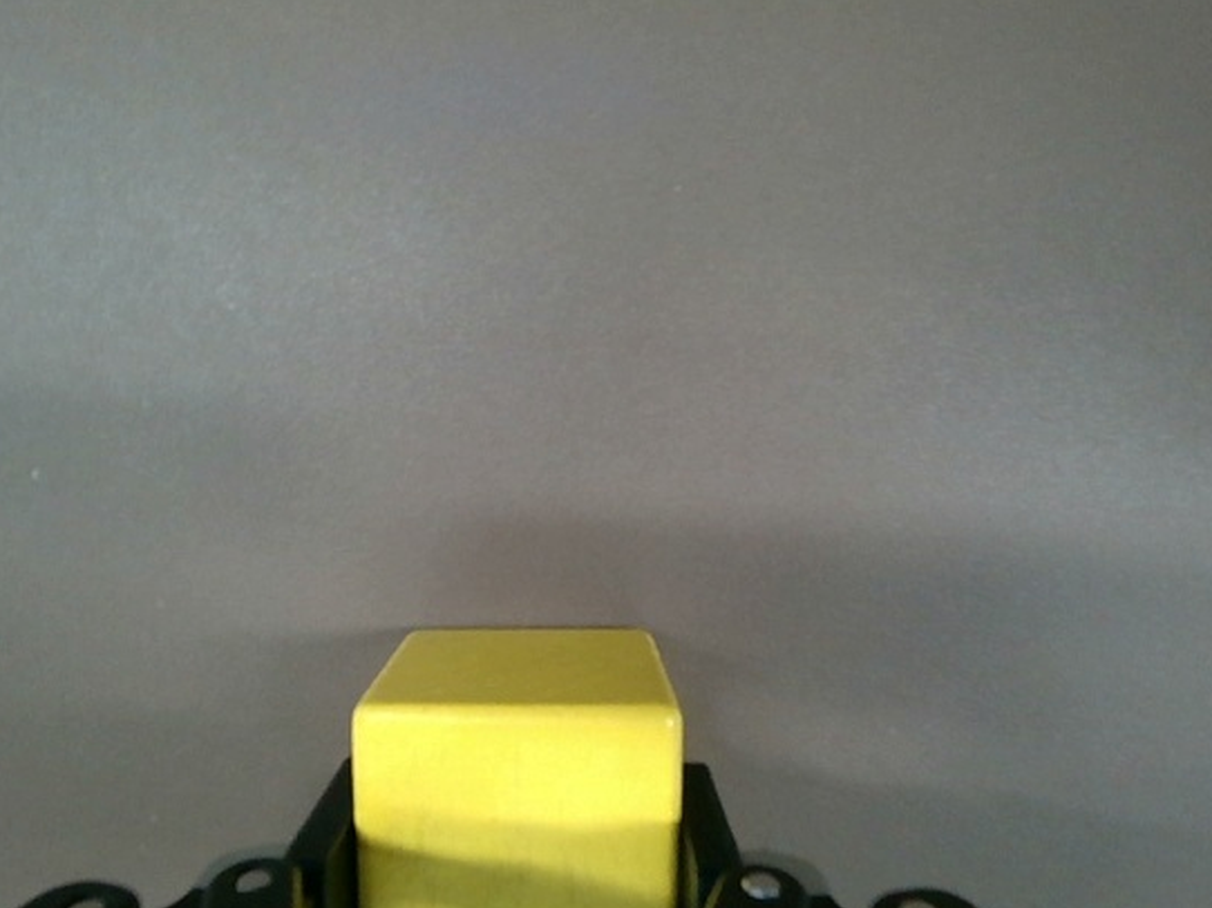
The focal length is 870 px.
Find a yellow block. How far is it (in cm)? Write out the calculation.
Position in the image: (517, 754)
Endpoints: (357, 824), (679, 820)
Span in the image = sqrt((679 - 357)**2 + (824 - 820)**2) = 322 px
Real span ~ 4.8 cm
Distance = focal length * real span / span in the image = 870 * 4.8 / 322 = 13.0 cm
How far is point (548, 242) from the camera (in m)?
0.16
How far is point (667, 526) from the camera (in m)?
0.17
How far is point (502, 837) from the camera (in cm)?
13.0
